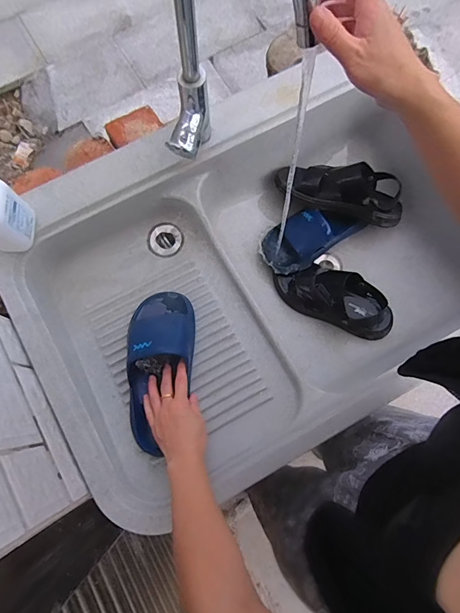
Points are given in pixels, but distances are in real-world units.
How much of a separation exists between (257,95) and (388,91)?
0.358m

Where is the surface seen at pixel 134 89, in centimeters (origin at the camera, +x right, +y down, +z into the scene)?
(-36.4, -82.5, 147.7)

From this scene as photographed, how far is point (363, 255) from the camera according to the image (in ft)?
2.592

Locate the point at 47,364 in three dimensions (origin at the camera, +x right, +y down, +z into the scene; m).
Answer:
(-0.266, 0.087, 0.536)

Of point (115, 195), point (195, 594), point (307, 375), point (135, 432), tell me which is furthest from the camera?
point (307, 375)

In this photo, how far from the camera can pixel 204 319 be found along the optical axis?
0.614 meters

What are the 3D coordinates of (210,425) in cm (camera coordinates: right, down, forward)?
(-2.8, 17.9, 53.6)

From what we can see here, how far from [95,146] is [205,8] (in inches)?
45.28

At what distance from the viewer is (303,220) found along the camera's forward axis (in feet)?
2.400

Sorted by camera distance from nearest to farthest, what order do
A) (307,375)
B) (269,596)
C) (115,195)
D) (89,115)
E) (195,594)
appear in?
(195,594)
(115,195)
(307,375)
(269,596)
(89,115)

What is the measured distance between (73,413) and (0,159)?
4.305 ft

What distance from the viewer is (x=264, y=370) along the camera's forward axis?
57.6cm

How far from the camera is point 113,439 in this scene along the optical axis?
1.773 ft

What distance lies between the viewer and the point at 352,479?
18.05 inches

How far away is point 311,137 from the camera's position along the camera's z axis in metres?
0.763

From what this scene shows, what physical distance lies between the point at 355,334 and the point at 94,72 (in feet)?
4.718

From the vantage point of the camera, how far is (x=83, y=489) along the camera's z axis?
48.1 cm

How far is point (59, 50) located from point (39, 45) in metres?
0.081

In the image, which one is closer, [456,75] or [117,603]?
[117,603]

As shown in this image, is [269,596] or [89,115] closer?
[269,596]

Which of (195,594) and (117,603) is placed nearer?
(195,594)

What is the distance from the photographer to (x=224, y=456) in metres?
0.506

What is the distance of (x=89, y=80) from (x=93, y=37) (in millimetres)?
169
